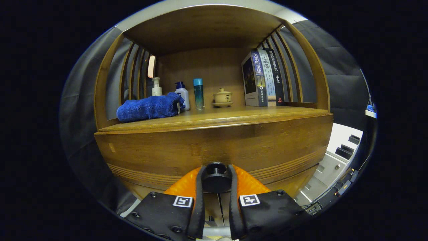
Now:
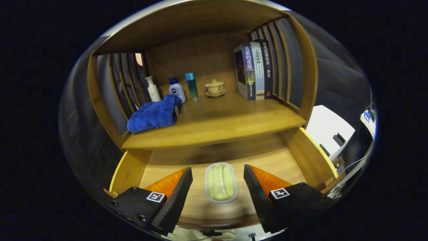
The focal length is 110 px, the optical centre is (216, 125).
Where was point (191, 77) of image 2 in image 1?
[199, 83]
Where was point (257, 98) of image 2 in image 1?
[269, 104]
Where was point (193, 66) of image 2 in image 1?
[202, 75]
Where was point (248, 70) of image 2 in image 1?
[258, 75]
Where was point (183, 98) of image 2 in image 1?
[187, 104]
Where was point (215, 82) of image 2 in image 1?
[223, 91]
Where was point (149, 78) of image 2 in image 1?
[156, 79]
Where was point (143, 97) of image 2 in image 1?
[145, 95]
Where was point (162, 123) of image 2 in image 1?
[157, 110]
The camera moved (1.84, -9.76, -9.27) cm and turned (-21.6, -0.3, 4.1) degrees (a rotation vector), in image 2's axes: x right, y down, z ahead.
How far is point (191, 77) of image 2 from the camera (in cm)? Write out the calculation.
Same point in image 1: (199, 83)
Lens distortion: too large to triangulate
Estimated depth ≈ 39.0 cm
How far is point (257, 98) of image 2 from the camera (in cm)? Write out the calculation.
Same point in image 1: (269, 104)
Lens distortion: too large to triangulate
Estimated depth ≈ 37.2 cm
